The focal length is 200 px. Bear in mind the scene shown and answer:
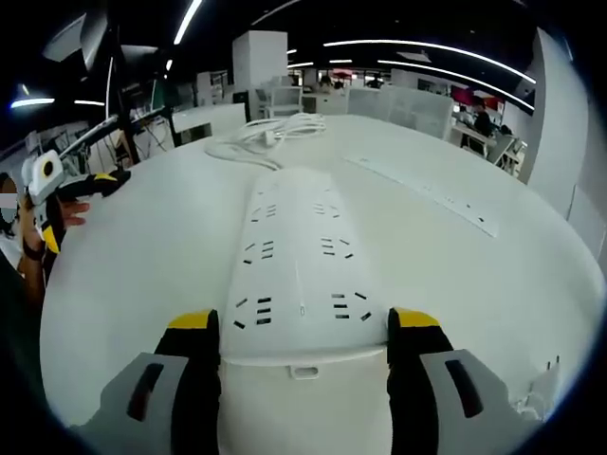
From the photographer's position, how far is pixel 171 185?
285 millimetres

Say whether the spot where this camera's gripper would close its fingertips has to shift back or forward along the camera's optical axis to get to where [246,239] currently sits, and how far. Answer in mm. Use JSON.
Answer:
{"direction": "forward", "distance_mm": 26}

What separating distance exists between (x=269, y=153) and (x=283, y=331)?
346 mm

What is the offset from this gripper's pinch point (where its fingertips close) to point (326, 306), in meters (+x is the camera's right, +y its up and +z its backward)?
(0.001, 0.013, 0.027)

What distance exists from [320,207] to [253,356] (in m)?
0.139

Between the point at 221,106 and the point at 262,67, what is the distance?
9.201 feet

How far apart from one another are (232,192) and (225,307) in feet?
0.541

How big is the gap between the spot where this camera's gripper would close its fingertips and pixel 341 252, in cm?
4.2

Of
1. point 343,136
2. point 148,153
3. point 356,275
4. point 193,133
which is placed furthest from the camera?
point 193,133

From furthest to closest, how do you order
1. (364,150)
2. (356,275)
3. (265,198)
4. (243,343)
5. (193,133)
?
1. (193,133)
2. (364,150)
3. (265,198)
4. (356,275)
5. (243,343)

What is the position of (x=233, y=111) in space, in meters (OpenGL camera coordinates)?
(-0.711, 1.188, -1.731)

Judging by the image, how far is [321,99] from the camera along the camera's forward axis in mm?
2511

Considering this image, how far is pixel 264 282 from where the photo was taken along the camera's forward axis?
11.6 centimetres

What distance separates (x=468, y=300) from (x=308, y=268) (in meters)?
0.140

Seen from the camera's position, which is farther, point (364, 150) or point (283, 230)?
point (364, 150)

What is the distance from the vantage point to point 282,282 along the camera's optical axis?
114 mm

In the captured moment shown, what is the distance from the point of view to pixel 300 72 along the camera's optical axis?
13.654 ft

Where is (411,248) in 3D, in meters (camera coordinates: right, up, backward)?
(0.102, -0.021, -0.169)

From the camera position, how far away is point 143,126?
1193mm

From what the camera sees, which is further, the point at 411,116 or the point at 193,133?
the point at 193,133

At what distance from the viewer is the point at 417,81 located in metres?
3.142

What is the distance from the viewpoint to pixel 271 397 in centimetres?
8.1

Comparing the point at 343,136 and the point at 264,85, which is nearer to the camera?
the point at 343,136

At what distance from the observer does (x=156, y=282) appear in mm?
138

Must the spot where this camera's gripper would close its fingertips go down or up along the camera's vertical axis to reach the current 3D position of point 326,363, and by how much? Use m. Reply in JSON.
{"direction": "down", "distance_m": 0.025}

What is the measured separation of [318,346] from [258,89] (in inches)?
185.45

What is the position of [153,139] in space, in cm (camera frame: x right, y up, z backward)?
(-136.6, 79.4, -132.4)
